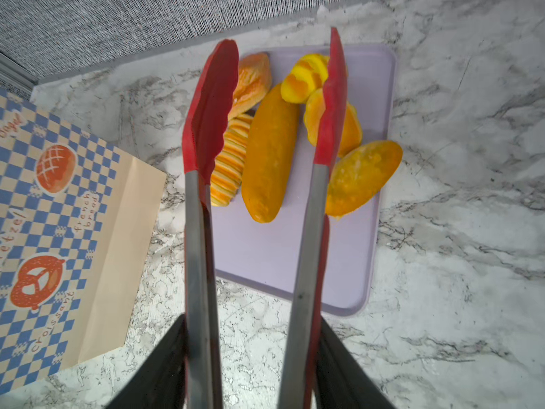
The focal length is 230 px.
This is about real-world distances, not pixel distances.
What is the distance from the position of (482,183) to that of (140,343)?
53.1cm

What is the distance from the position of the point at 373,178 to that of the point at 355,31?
275mm

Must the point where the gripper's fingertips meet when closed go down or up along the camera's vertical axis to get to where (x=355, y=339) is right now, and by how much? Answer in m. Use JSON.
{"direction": "down", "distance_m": 0.108}

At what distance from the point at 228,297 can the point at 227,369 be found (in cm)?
8.9

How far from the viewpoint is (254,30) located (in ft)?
1.485

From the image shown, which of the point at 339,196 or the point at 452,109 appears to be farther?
the point at 452,109

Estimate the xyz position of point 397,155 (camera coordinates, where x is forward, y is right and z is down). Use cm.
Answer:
(28.5, 14.6, -5.5)

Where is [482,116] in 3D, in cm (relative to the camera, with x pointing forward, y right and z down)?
(33.0, 27.8, -11.0)

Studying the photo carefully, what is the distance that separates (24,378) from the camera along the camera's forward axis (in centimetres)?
22.9

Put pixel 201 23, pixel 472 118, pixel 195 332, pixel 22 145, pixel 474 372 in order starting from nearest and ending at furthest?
pixel 195 332
pixel 22 145
pixel 474 372
pixel 472 118
pixel 201 23

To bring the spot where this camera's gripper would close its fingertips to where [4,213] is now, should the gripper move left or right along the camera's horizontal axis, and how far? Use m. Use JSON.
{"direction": "left", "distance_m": 0.244}

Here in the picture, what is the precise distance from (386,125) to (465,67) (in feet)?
0.431

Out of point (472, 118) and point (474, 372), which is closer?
point (474, 372)

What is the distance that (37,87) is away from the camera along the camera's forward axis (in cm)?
57.9

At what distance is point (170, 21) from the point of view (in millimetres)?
469

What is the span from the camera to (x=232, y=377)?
12.49 inches

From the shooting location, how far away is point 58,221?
23.9 centimetres

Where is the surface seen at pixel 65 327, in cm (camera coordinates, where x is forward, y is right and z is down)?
(26.4, -25.7, 14.3)

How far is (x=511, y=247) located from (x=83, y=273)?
20.48 inches

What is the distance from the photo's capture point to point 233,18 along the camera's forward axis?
46.2 centimetres

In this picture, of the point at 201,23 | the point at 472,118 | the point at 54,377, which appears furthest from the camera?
the point at 201,23

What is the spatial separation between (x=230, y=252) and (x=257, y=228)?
0.055m

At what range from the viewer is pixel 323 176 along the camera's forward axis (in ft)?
0.300

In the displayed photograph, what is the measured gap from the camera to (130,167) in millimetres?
332

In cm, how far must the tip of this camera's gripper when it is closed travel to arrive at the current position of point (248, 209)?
21.5

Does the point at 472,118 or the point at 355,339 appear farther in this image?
the point at 472,118

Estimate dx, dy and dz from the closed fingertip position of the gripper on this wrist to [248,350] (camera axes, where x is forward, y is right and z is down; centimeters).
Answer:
(22.5, -2.7, 14.1)
